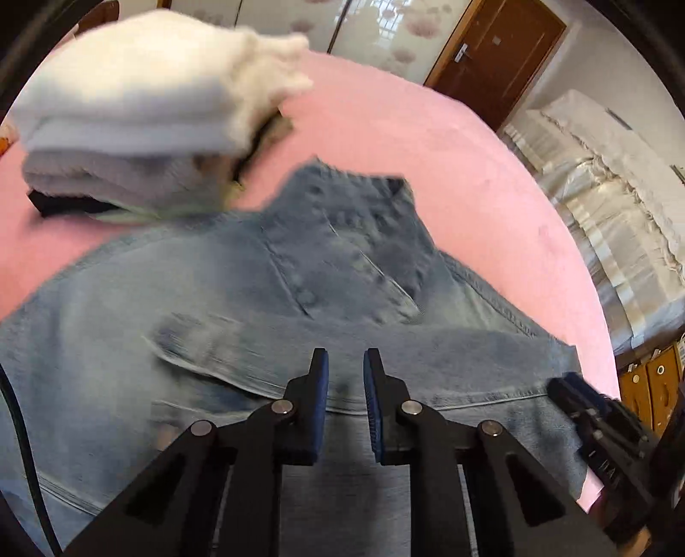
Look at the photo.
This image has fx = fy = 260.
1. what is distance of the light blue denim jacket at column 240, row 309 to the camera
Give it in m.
around 0.152 metres
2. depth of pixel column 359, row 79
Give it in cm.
around 61.0 centimetres
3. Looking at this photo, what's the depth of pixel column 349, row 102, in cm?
around 43.7 centimetres
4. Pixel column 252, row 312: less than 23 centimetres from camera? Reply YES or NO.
YES
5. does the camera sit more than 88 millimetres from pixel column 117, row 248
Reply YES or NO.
YES
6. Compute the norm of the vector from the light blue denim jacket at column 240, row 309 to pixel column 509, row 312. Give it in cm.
around 25.8 centimetres
